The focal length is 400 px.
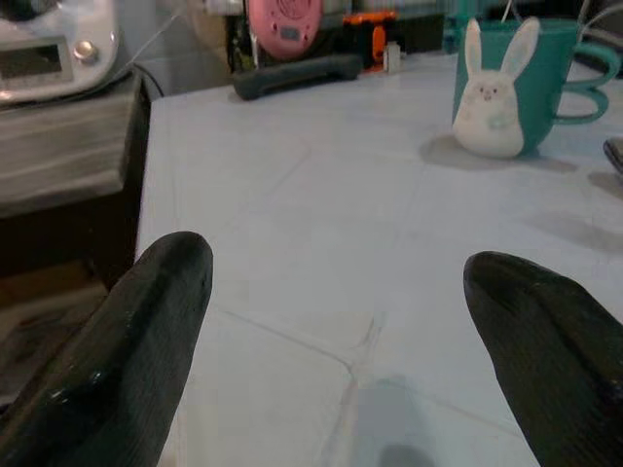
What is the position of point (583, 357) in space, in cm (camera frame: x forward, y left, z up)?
(6.2, -4.3, -2.0)

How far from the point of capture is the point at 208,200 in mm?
315

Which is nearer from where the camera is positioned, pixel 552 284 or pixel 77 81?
pixel 552 284

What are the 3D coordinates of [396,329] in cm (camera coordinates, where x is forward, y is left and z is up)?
(18.2, -3.9, -4.5)

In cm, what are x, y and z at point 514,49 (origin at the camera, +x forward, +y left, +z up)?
(26.5, -13.7, 12.4)

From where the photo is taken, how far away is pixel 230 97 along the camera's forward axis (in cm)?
60.5

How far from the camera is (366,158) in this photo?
353 mm

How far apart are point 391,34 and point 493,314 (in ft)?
2.12

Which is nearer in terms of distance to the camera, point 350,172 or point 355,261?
point 355,261

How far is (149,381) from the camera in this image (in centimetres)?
6.5

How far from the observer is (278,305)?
20.2 centimetres

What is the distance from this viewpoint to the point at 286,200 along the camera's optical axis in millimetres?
301

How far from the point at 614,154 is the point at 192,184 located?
318 mm

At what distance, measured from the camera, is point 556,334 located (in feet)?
0.22

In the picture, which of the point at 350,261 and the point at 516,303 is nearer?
the point at 516,303

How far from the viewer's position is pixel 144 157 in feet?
1.60

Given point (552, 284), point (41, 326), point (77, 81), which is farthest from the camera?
point (41, 326)

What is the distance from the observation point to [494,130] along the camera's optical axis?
0.979 feet

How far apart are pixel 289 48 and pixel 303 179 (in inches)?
15.21

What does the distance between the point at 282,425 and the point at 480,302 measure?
0.300ft

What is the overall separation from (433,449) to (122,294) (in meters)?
0.12

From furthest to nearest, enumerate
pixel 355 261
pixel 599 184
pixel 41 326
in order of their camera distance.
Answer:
pixel 41 326 → pixel 599 184 → pixel 355 261

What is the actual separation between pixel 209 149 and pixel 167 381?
373 millimetres
